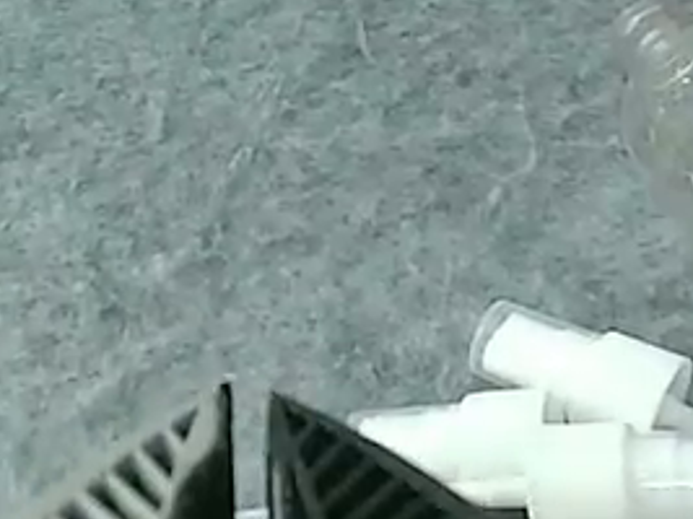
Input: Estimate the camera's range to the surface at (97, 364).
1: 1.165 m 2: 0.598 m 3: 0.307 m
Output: 3
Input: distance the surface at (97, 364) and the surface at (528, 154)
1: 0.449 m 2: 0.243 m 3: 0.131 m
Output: 3
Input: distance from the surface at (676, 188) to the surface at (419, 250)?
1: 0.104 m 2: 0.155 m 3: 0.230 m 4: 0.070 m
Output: 4
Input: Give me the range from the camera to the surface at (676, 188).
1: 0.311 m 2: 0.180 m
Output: 1
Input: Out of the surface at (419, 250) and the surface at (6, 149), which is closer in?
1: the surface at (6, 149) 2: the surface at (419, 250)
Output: 2
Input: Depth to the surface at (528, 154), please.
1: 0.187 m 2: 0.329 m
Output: 2
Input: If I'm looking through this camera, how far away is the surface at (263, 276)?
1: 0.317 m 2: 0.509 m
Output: 1
